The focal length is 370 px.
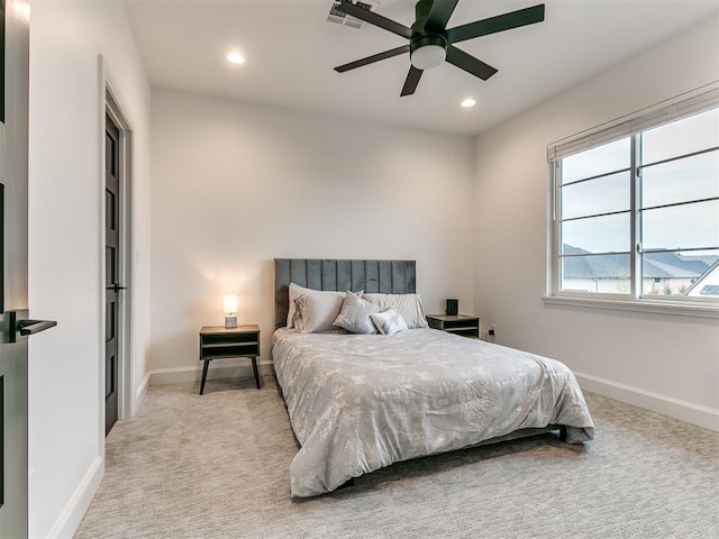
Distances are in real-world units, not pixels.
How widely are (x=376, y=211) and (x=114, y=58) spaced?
9.56 ft

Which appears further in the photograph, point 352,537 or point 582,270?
point 582,270

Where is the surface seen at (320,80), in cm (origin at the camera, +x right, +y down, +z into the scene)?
(-38, -185, 359)

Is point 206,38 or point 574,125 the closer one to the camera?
point 206,38

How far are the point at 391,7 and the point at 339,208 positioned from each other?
218 cm

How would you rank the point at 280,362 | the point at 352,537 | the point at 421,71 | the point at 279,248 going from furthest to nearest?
1. the point at 279,248
2. the point at 280,362
3. the point at 421,71
4. the point at 352,537

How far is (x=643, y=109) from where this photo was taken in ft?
10.1

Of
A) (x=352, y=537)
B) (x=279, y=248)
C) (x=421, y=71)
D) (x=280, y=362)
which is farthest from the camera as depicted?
(x=279, y=248)

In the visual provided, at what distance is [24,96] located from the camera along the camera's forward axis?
0.98m

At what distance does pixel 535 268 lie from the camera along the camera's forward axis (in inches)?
162

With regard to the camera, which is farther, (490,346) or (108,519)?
(490,346)

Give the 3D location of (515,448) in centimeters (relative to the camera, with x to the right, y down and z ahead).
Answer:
(100, 115, 235)

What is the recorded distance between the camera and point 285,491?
188 cm

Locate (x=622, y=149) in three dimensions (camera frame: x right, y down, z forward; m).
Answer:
(2.41, -1.09, 3.35)

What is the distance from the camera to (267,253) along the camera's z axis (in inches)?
161

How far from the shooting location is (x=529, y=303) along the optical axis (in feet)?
13.7

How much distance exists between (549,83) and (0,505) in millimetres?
4554

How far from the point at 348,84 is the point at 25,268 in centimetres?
335

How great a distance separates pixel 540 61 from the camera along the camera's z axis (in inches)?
128

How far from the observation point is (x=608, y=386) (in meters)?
3.33

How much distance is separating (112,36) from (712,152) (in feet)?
14.0

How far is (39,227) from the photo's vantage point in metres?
1.34

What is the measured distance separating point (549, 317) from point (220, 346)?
11.2ft
